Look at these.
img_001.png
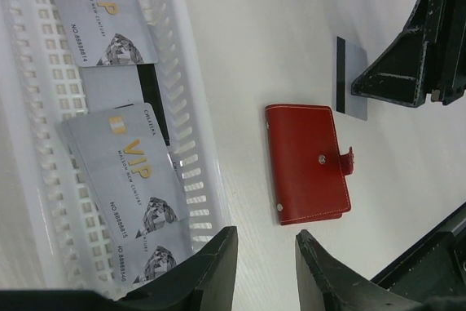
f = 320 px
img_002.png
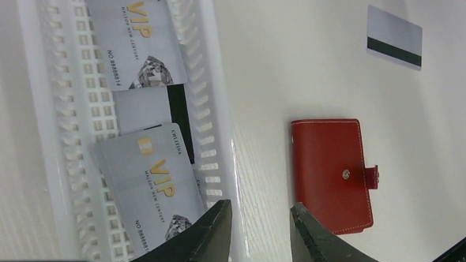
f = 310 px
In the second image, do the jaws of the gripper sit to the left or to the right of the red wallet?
left

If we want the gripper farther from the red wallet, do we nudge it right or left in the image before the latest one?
left

